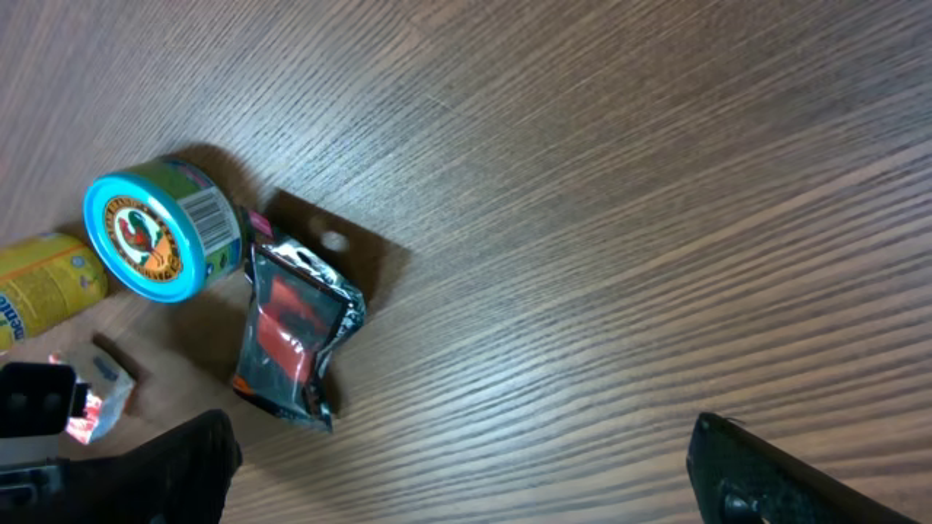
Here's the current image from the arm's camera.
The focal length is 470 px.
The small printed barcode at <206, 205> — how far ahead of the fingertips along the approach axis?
15.3 centimetres
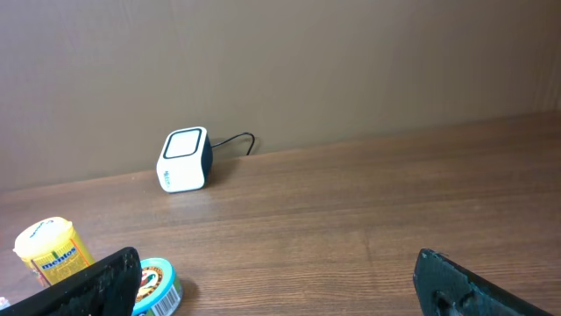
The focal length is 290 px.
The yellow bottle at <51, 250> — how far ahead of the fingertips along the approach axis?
17.0 centimetres
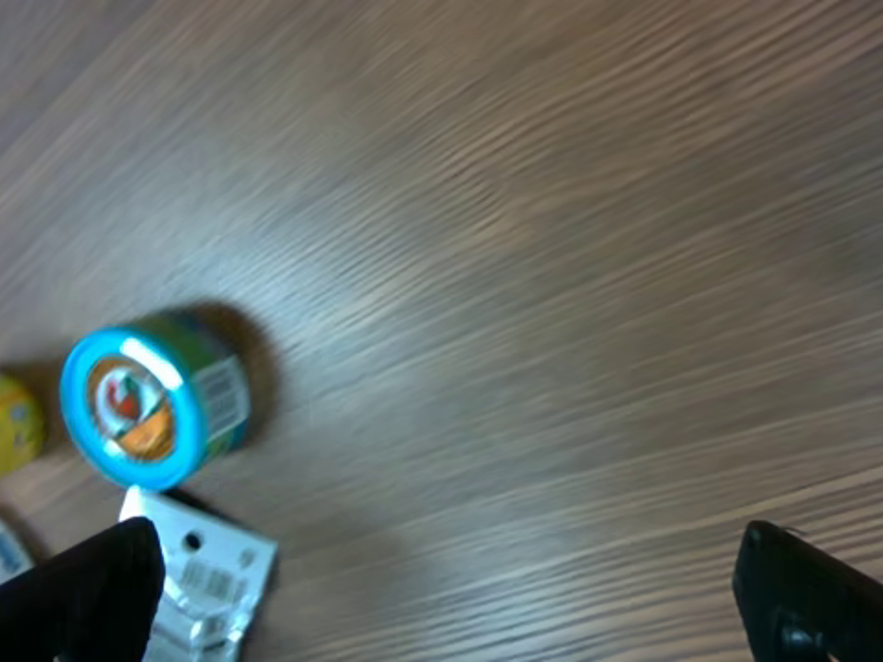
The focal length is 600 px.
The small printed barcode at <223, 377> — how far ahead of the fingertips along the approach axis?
14.7 centimetres
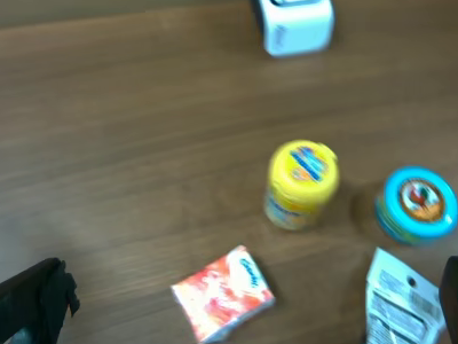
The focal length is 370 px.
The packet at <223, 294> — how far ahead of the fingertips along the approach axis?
15.3 centimetres
